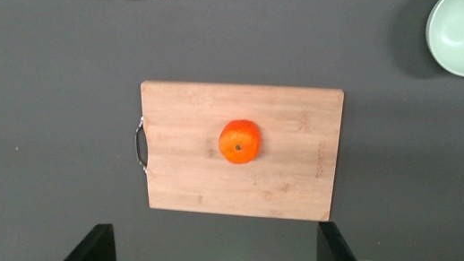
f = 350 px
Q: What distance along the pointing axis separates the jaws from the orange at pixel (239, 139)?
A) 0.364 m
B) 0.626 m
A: A
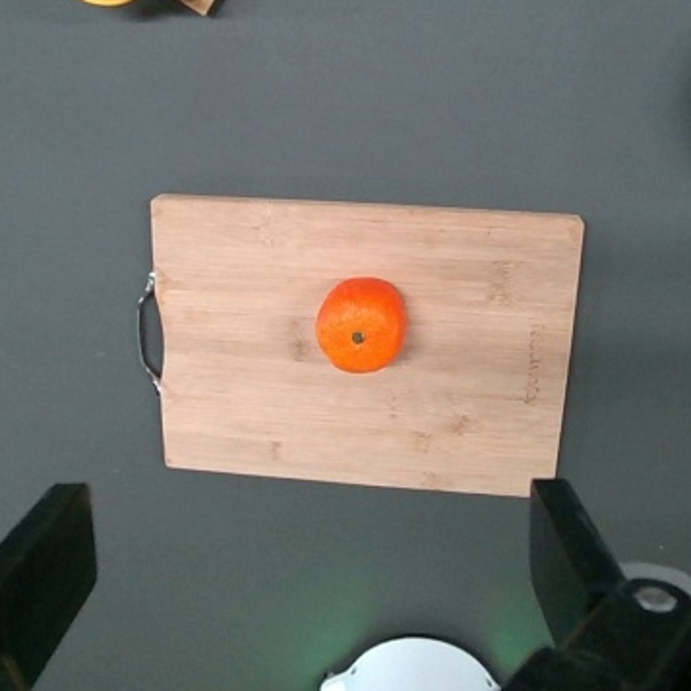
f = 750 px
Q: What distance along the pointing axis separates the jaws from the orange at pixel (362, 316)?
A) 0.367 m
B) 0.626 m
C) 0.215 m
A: A
